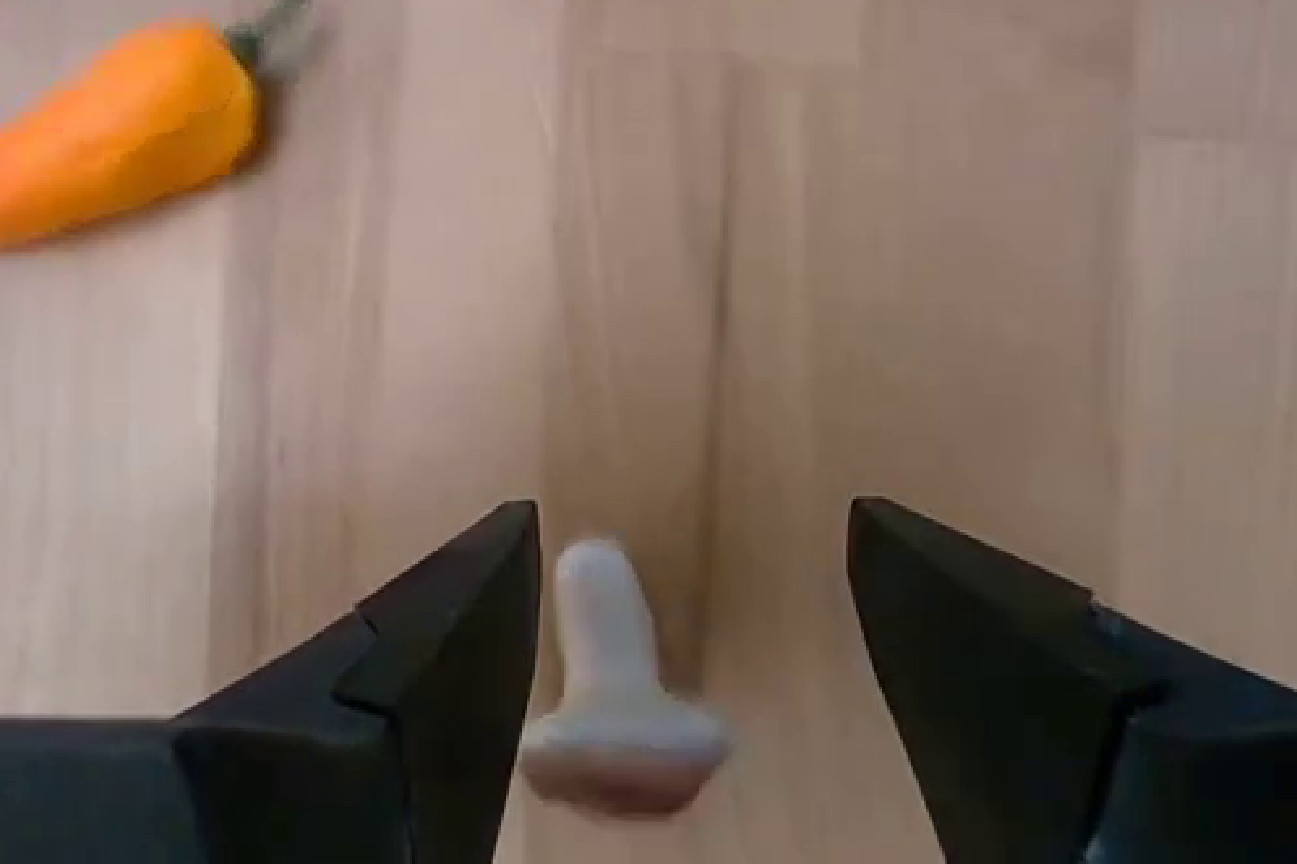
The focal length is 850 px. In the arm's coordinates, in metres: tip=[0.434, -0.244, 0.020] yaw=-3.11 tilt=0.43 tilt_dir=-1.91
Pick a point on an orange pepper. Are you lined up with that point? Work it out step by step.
Orange pepper: at (87, 137)
Where the gripper would land: (662, 537)
Offset right in the image ≈ -0.076 m
Offset up in the image ≈ 0.053 m
Image right, in the arm's axes = (cos(yaw), sin(yaw)) = (cos(-3.11), sin(-3.11)) = (-1.000, -0.032)
Image up, in the arm's axes = (-sin(yaw), cos(yaw)) = (0.032, -1.000)
Move = offset right × image right + offset up × image up = -0.076 × (-1.000, -0.032) + 0.053 × (0.032, -1.000) = (0.078, -0.051) m
Target = tip + move = (0.434, -0.244) + (0.078, -0.051) = (0.512, -0.295) m
Length of the move = √(0.078² + (-0.051)²) = 0.093 m
Lined up (within 0.02 m)? 0.093 ≥ 0.02, so no
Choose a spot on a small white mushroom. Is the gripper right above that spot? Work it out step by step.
Small white mushroom: at (611, 693)
Where the gripper would land: (662, 537)
Offset right in the image ≈ -0.009 m
Offset up in the image ≈ -0.020 m
Image right, in the arm's axes = (cos(yaw), sin(yaw)) = (cos(-3.11), sin(-3.11)) = (-1.000, -0.032)
Image up, in the arm's axes = (-sin(yaw), cos(yaw)) = (0.032, -1.000)
Move = offset right × image right + offset up × image up = -0.009 × (-1.000, -0.032) + (-0.020) × (0.032, -1.000) = (0.008, 0.020) m
Target = tip + move = (0.434, -0.244) + (0.008, 0.020) = (0.442, -0.224) m
Length of the move = √(0.008² + 0.020²) = 0.022 m
Lined up (within 0.02 m)? 0.022 ≥ 0.02, so no
